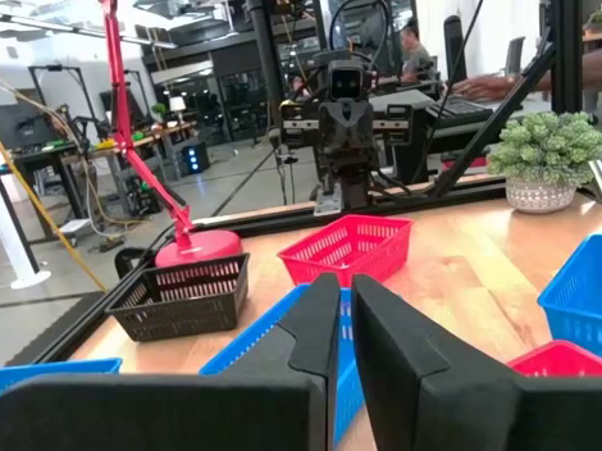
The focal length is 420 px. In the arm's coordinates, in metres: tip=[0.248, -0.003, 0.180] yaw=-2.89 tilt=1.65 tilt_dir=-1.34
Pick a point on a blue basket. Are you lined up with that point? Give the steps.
Blue basket: at (349, 388)
Going straight down, the gripper lands: below the picture
Offset right in the picture ≈ -0.006 m
Offset up in the picture ≈ 0.165 m
Picture right, in the arm's axes = (cos(yaw), sin(yaw)) = (cos(-2.89), sin(-2.89)) = (-0.969, -0.249)
Picture up, in the arm's axes = (-sin(yaw), cos(yaw)) = (0.249, -0.969)
Move = offset right × picture right + offset up × picture up = -0.006 × (-0.969, -0.249) + 0.165 × (0.249, -0.969) = (0.047, -0.158) m
New position = tip + move = (0.248, -0.003) + (0.047, -0.158) = (0.295, -0.161) m
Distance to move = √(0.047² + (-0.158)²) = 0.165 m
Lined up (within 0.02 m)? 0.165 ≥ 0.02, so no
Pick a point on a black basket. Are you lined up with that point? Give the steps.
Black basket: at (167, 309)
Going straight down, the gripper lands: below the picture
Offset right in the picture ≈ -0.192 m
Offset up in the picture ≈ 0.321 m
Picture right, in the arm's axes = (cos(yaw), sin(yaw)) = (cos(-2.89), sin(-2.89)) = (-0.969, -0.249)
Picture up, in the arm's axes = (-sin(yaw), cos(yaw)) = (0.249, -0.969)
Move = offset right × picture right + offset up × picture up = -0.192 × (-0.969, -0.249) + 0.321 × (0.249, -0.969) = (0.266, -0.263) m
New position = tip + move = (0.248, -0.003) + (0.266, -0.263) = (0.514, -0.266) m
Distance to move = √(0.266² + (-0.263)²) = 0.374 m
Lined up (within 0.02 m)? 0.374 ≥ 0.02, so no
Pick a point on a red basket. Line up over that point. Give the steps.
Red basket: at (560, 359)
Going straight down, the gripper lands: below the picture
Offset right in the picture ≈ 0.132 m
Offset up in the picture ≈ 0.132 m
Picture right, in the arm's axes = (cos(yaw), sin(yaw)) = (cos(-2.89), sin(-2.89)) = (-0.969, -0.249)
Picture up, in the arm's axes = (-sin(yaw), cos(yaw)) = (0.249, -0.969)
Move = offset right × picture right + offset up × picture up = 0.132 × (-0.969, -0.249) + 0.132 × (0.249, -0.969) = (-0.095, -0.161) m
New position = tip + move = (0.248, -0.003) + (-0.095, -0.161) = (0.153, -0.164) m
Distance to move = √((-0.095)² + (-0.161)²) = 0.187 m
Lined up to begin with (within 0.02 m)? 0.187 ≥ 0.02, so no
